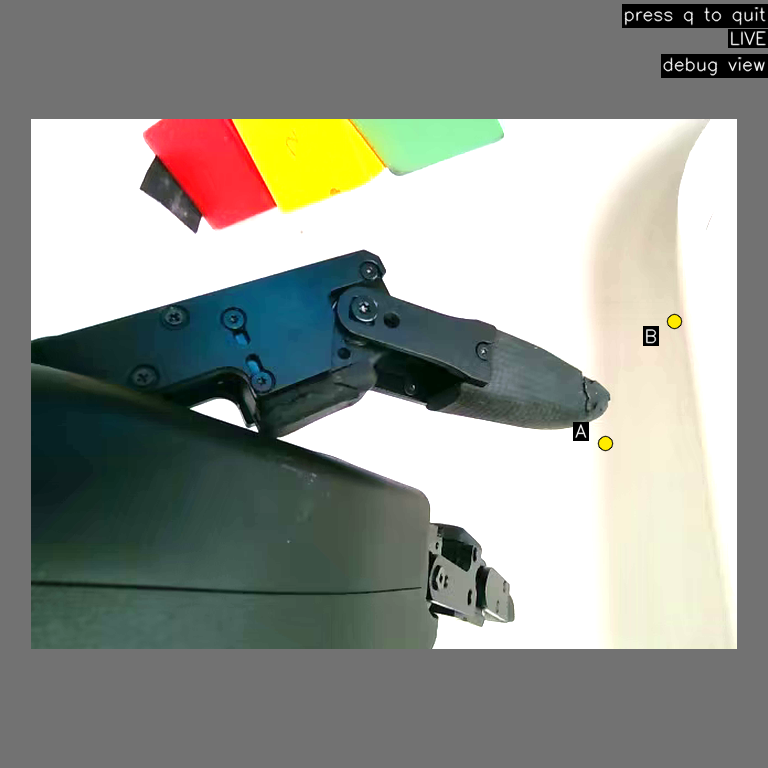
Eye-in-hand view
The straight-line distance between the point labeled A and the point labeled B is 25 cm.
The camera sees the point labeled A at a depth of 70 cm.
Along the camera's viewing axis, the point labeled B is 74 cm out.
